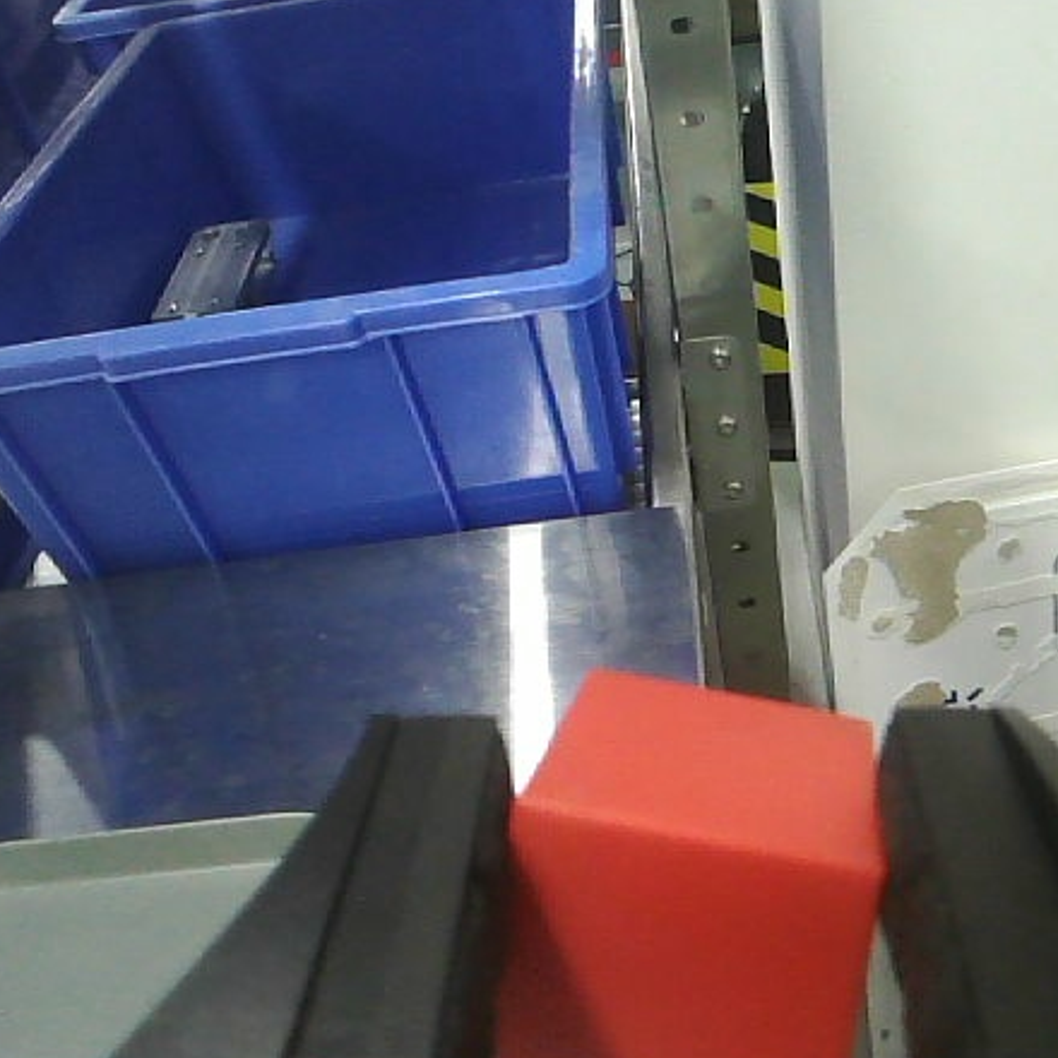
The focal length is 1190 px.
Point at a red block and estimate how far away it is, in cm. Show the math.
Location: (688, 898)
Edge pixels: (519, 876), (879, 899)
Size in the image = sqrt((879 - 519)^2 + (899 - 876)^2) = 361 px
Real size: about 2.9 cm
Distance = focal length * real size / size in the image = 1190 * 2.9 / 361 = 9.6 cm
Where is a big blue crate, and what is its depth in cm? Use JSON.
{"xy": [287, 393], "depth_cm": 57.5}
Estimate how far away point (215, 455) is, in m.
0.596
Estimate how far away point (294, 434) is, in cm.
59.2
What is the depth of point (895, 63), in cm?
71.8
